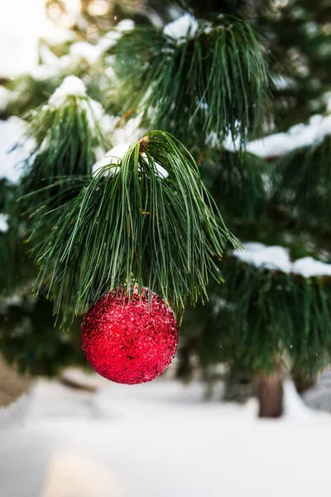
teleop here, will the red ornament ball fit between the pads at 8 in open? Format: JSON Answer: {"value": true}
